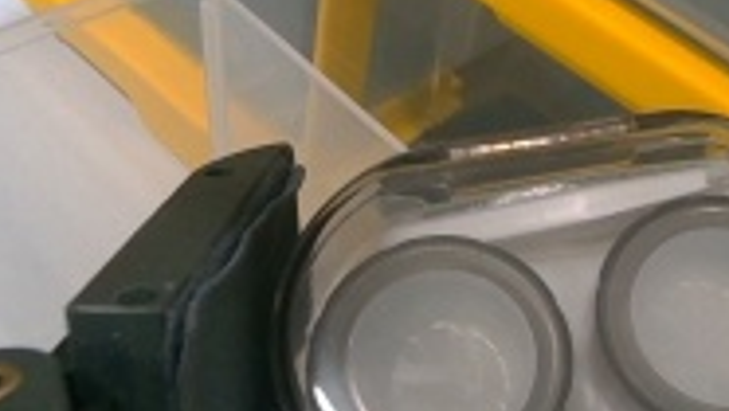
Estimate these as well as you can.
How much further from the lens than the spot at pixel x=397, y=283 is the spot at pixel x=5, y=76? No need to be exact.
Around 20 centimeters deeper.
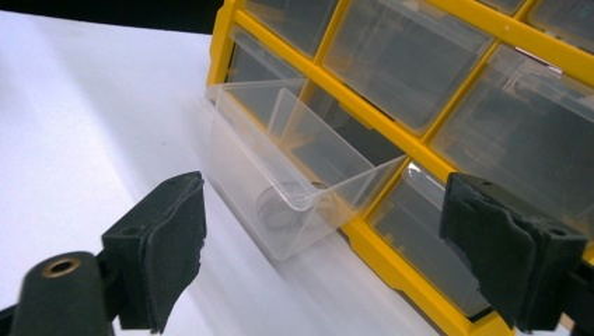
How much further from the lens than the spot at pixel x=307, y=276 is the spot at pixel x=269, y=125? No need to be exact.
Around 4 centimeters deeper.
